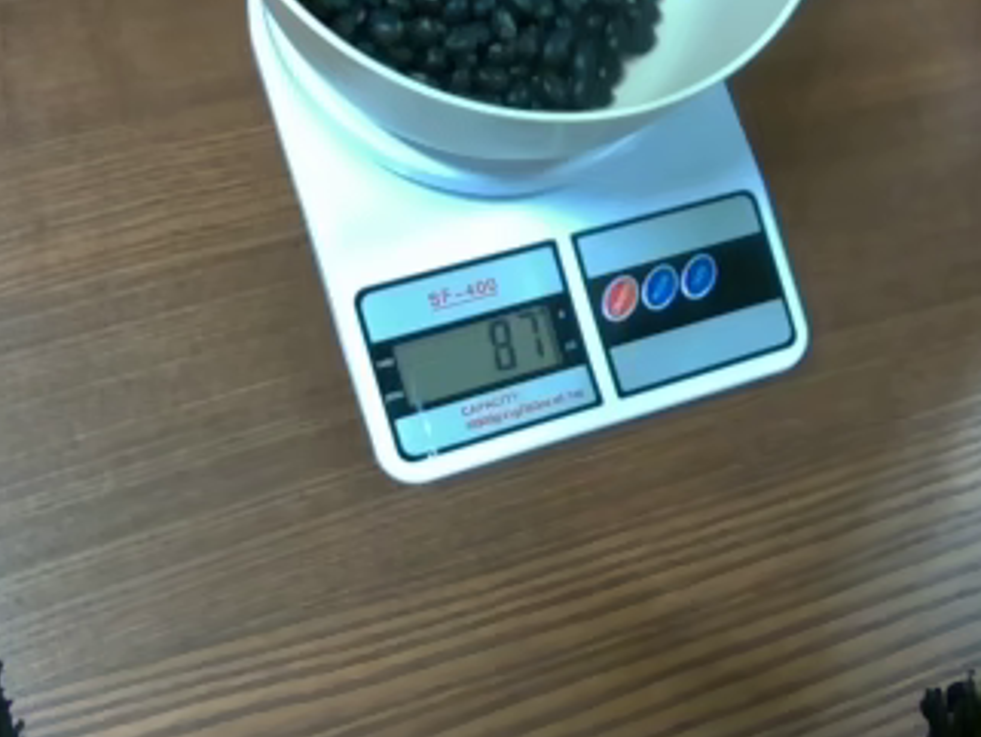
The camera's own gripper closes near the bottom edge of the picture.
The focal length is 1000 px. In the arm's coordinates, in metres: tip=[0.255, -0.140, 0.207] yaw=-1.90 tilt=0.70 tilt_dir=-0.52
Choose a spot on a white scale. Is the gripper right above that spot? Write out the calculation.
White scale: pixel (566, 295)
Going straight down, the gripper lands at: (379, 650)
Offset right in the image ≈ 0.055 m
Offset up in the image ≈ 0.112 m
Image right, in the arm's axes = (cos(yaw), sin(yaw)) = (cos(-1.90), sin(-1.90)) = (-0.323, -0.946)
Image up, in the arm's axes = (-sin(yaw), cos(yaw)) = (0.946, -0.323)
Move = offset right · image right + offset up · image up = 0.055 · (-0.323, -0.946) + 0.112 · (0.946, -0.323) = (0.088, -0.088) m
New position = tip + move = (0.255, -0.140) + (0.088, -0.088) = (0.343, -0.228) m
Distance to move = √(0.088² + (-0.088)²) = 0.124 m
Lined up (within 0.02 m)? 0.124 ≥ 0.02, so no
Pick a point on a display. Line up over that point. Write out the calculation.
Display: pixel (478, 356)
Going straight down, the gripper lands at: (379, 650)
Offset right in the image ≈ 0.027 m
Offset up in the image ≈ 0.091 m
Image right, in the arm's axes = (cos(yaw), sin(yaw)) = (cos(-1.90), sin(-1.90)) = (-0.323, -0.946)
Image up, in the arm's axes = (-sin(yaw), cos(yaw)) = (0.946, -0.323)
Move = offset right · image right + offset up · image up = 0.027 · (-0.323, -0.946) + 0.091 · (0.946, -0.323) = (0.077, -0.055) m
New position = tip + move = (0.255, -0.140) + (0.077, -0.055) = (0.332, -0.195) m
Distance to move = √(0.077² + (-0.055)²) = 0.095 m
Already lined up (within 0.02 m)? 0.095 ≥ 0.02, so no
